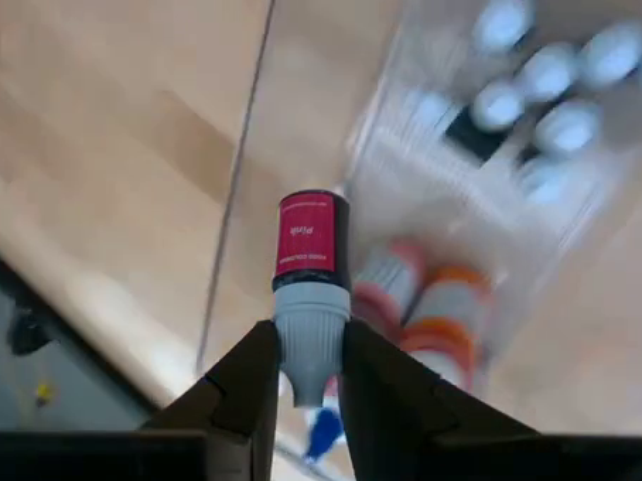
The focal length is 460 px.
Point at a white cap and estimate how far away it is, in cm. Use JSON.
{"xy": [545, 77], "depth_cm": 16.7}
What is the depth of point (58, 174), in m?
0.40
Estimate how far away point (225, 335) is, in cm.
37.3
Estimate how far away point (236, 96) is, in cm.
28.6
